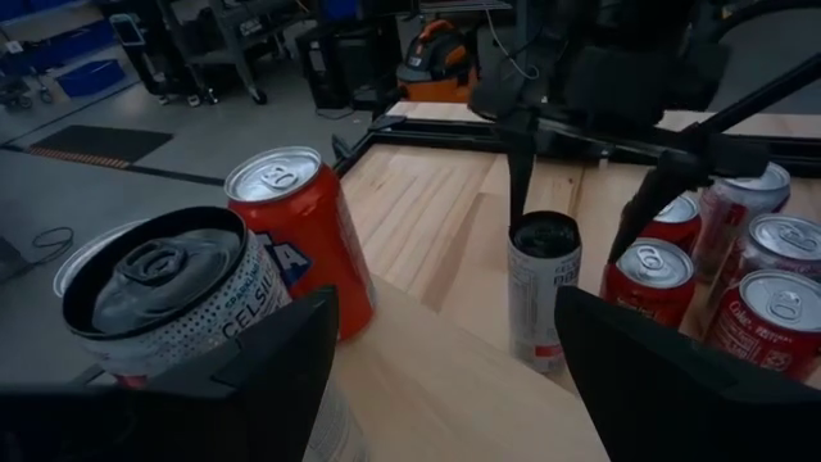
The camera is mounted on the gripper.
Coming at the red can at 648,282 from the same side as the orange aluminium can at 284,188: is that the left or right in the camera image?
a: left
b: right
a
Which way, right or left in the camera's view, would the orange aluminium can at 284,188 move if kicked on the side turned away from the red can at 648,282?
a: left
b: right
b
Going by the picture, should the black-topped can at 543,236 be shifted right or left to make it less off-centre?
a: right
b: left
b
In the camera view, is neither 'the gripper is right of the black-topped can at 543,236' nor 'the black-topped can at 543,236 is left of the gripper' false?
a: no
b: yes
a
